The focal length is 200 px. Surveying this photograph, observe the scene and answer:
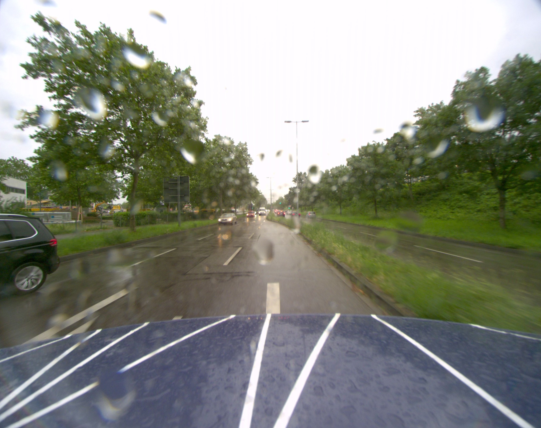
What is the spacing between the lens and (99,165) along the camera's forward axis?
45.8 ft

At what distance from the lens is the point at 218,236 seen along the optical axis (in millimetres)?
14295

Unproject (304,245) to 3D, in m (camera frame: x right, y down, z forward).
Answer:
(1.60, 1.48, 9.61)

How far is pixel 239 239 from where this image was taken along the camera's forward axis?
12.7 meters

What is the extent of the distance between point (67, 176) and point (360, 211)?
131 feet

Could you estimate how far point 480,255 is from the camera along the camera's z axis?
9809 millimetres

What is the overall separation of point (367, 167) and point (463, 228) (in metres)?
11.9

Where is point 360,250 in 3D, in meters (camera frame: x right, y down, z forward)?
(3.02, 1.21, 6.88)

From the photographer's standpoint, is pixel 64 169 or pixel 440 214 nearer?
pixel 64 169

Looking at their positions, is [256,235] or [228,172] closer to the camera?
[256,235]

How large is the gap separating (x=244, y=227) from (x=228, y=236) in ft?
24.9

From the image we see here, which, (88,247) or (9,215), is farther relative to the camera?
(9,215)

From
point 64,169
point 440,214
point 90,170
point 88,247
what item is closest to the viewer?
point 88,247

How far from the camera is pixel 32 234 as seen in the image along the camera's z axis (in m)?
4.36

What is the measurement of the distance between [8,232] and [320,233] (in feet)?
29.2

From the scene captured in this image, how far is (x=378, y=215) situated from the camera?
90.3 ft

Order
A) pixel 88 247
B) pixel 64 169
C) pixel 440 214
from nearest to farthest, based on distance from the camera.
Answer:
pixel 88 247
pixel 64 169
pixel 440 214

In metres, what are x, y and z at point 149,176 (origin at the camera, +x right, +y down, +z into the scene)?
(-20.77, -6.33, 34.59)

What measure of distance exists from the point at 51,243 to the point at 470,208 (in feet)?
94.9

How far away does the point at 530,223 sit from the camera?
12.9 metres

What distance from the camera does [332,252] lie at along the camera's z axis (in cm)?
660

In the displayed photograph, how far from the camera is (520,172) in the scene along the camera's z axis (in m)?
10.5

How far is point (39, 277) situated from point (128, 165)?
12130 mm
